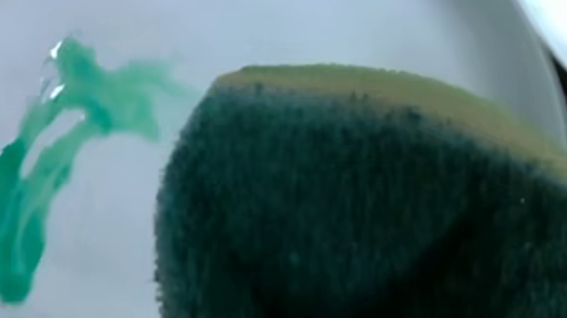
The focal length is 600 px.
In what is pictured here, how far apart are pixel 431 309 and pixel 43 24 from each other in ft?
0.377

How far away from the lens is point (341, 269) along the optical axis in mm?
66

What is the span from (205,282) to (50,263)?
93mm

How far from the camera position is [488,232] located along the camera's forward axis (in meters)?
0.063

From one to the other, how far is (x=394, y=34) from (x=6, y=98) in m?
0.093

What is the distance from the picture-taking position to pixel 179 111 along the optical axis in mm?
153

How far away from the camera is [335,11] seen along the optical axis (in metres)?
0.156

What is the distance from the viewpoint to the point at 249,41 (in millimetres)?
154

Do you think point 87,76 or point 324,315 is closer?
point 324,315

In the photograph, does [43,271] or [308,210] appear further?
[43,271]

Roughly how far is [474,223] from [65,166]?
0.111 m

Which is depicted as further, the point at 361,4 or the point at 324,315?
the point at 361,4

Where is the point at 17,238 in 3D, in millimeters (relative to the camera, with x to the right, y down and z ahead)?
(-60, 19, 149)

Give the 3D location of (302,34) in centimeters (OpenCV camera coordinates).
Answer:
(0.6, -3.1, 15.6)

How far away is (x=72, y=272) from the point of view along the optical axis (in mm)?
152

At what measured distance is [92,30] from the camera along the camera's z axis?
0.147 metres

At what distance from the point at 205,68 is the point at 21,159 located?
46mm

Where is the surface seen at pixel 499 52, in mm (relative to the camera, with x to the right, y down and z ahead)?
(59, -29, 159)

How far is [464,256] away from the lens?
0.063 meters

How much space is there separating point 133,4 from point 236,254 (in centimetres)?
9.4

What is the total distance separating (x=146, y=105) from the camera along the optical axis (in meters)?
0.151
